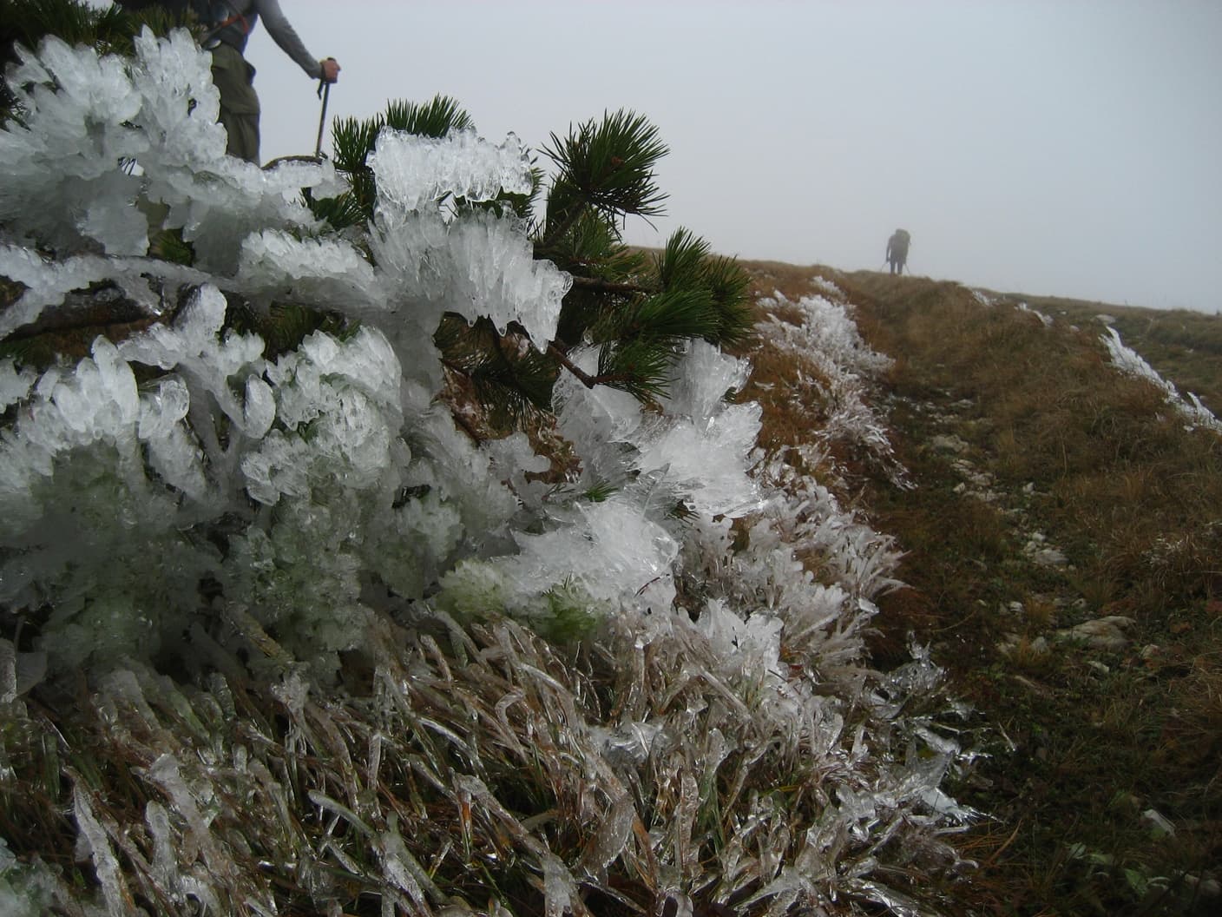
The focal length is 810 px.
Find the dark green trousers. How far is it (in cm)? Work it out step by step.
Position in the image: (237, 102)
Endpoints: (226, 44), (249, 161)
Apparent size = sqrt((249 - 226)^2 + (161 - 44)^2) = 119 px
Real size ≈ 50.0 cm
Distance from the camera = focal length * real size / apparent size = 810 * 50.0 / 119 = 340.3 cm
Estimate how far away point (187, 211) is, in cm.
142.3
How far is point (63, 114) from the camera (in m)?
1.271
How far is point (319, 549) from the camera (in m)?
1.533
